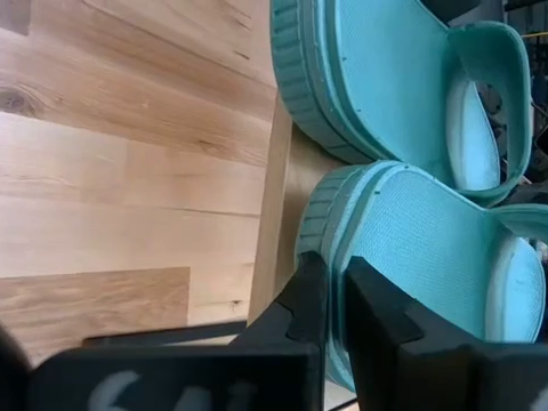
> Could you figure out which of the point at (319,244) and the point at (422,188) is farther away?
The point at (422,188)
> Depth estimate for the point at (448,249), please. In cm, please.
15.1 cm
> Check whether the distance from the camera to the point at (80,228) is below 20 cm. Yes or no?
No
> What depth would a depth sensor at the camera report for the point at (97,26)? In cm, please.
24.6 cm
